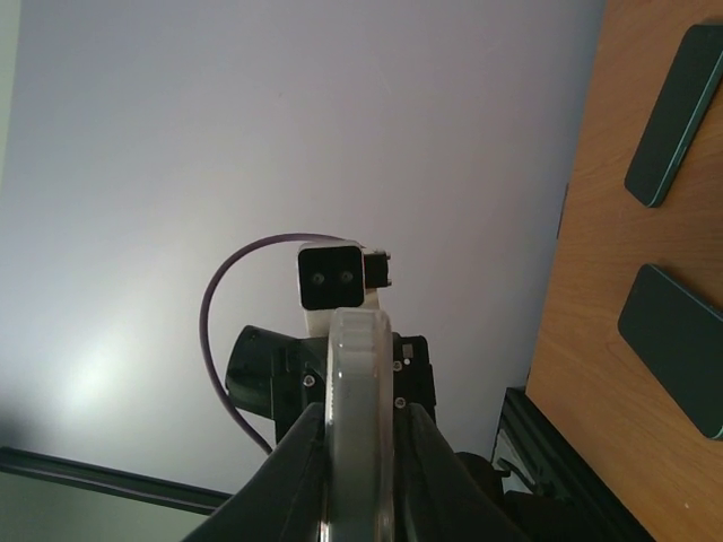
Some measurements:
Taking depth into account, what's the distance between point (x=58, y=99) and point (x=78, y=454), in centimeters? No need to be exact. Somewhere around 63 cm.
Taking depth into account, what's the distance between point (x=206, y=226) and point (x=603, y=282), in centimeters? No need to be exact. Somewhere around 59 cm.
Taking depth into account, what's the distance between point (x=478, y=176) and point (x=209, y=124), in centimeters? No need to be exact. Somewhere around 45 cm.
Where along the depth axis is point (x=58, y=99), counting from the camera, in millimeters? 748 mm from the camera.
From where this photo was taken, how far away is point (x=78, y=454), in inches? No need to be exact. Close to 32 in.
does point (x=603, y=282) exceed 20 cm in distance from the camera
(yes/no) Yes
